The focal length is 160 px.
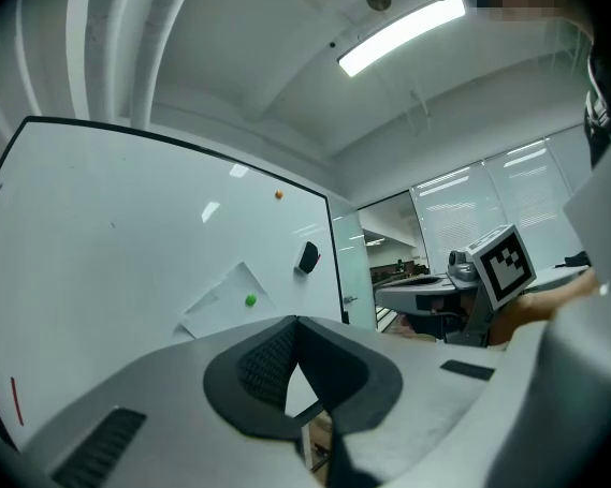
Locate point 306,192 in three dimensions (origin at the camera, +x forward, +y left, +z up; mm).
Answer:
(715, -6, 235)

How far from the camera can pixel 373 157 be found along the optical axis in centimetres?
256.6

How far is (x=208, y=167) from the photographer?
39.9cm

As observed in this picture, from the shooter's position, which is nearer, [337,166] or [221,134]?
[221,134]

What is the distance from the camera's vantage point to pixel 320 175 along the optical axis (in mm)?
2579

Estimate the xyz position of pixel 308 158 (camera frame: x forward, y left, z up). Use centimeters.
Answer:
(242.5, -6.1, 139.1)

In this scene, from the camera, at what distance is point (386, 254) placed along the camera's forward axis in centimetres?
272.1

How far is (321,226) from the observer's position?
2.432ft

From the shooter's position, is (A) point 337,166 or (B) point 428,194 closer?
(B) point 428,194

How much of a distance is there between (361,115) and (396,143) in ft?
2.521

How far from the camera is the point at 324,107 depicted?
74.03 inches

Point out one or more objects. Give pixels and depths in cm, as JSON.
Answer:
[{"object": "sheet", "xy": [226, 298], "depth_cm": 37.3}]

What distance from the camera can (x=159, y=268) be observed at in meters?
0.275

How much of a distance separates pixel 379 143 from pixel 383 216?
131.7 cm

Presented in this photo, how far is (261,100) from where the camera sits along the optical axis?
4.798 feet

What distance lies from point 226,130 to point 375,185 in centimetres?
237.4

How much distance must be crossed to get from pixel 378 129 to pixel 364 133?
34.2cm

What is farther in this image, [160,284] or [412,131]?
[412,131]
